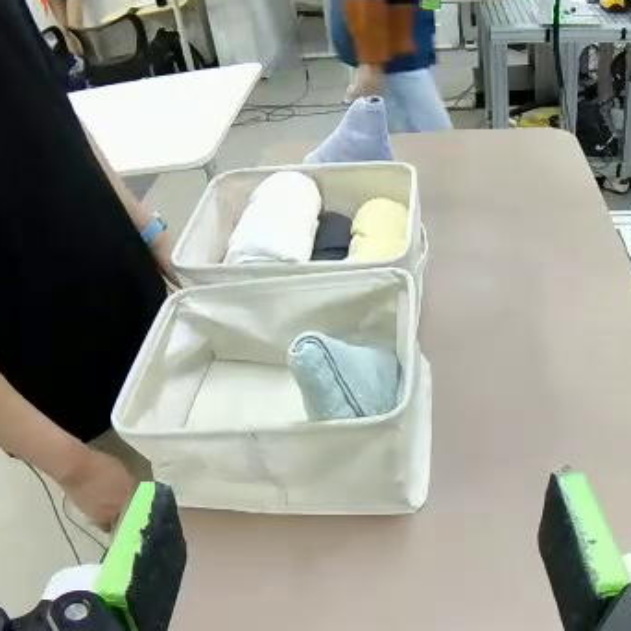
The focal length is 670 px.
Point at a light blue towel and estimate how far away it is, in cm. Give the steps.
Location: (349, 380)
Edge pixels: (344, 342), (344, 417)
Size in pixels = 417 − 342 = 75 px
Actual size ≈ 6.4 cm
Distance = focal length × actual size / size in pixels = 670 × 6.4 / 75 = 57.2 cm
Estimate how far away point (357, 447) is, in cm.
55.8
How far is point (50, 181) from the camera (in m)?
0.71
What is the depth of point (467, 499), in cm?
62.5
